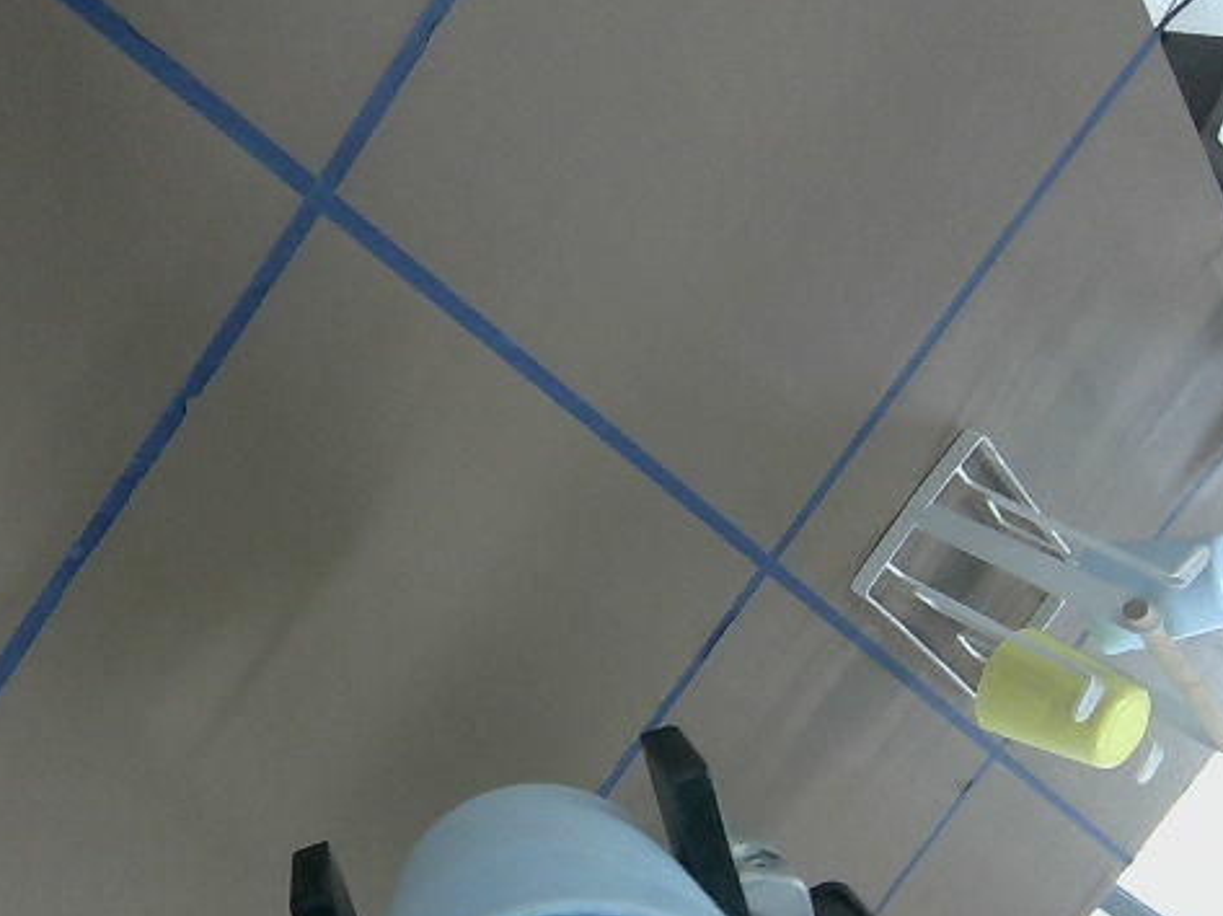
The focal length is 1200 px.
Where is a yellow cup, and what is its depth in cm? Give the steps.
Pixel: (1038, 681)
Edges: (1040, 749), (1087, 654)
Size in pixels = sqrt((1087 - 1040)^2 + (749 - 654)^2) = 106 px
True size ≈ 7.0 cm
Depth = focal length * true size / size in pixels = 1200 * 7.0 / 106 = 79.2 cm
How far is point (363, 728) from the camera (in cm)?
65.0
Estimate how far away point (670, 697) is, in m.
0.771
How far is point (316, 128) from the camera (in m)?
0.497
